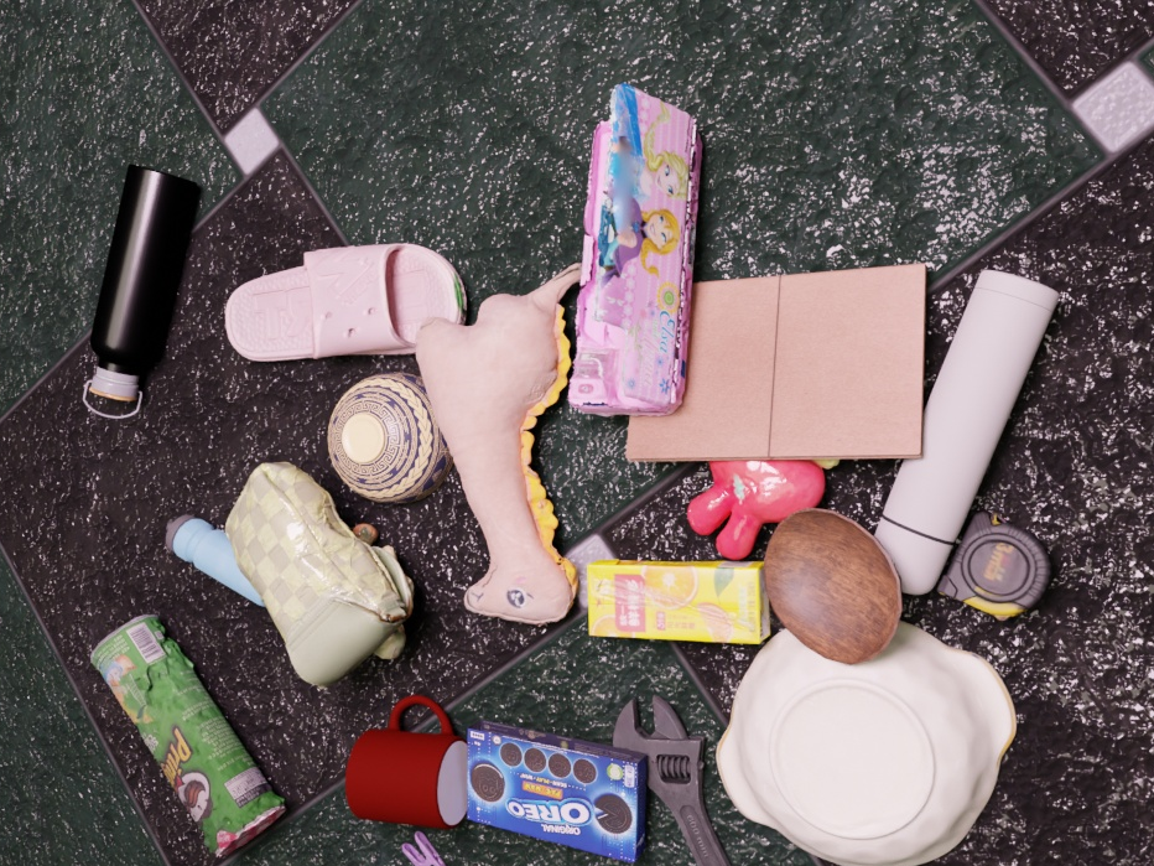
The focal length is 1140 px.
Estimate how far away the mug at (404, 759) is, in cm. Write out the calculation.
Edge pixels: (413, 694), (413, 825)
Real size across the line of sight ≈ 10.8 cm
Apparent size = 825 − 694 = 131 px
Depth = focal length × real size ÷ apparent size = 1140 × 10.8 ÷ 131 = 94.0 cm
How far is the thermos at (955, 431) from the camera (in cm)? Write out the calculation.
Edge pixels: (1031, 279), (902, 588)
Real size across the line of sight ≈ 22.9 cm
Apparent size = √((1031 − 902)² + (588 − 279)²) = 335 px
Depth = focal length × real size ÷ apparent size = 1140 × 22.9 ÷ 335 = 77.9 cm
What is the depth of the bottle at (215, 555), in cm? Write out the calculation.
Edge pixels: (166, 544), (263, 602)
Real size across the line of sight ≈ 10.3 cm
Apparent size = √((263 − 166)² + (602 − 544)²) = 113 px
Depth = focal length × real size ÷ apparent size = 1140 × 10.3 ÷ 113 = 103.9 cm
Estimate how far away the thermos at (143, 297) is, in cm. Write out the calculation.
Edge pixels: (166, 172), (113, 399)
Real size across the line of sight ≈ 21.5 cm
Apparent size = √((166 − 113)² + (399 − 172)²) = 233 px
Depth = focal length × real size ÷ apparent size = 1140 × 21.5 ÷ 233 = 105.2 cm
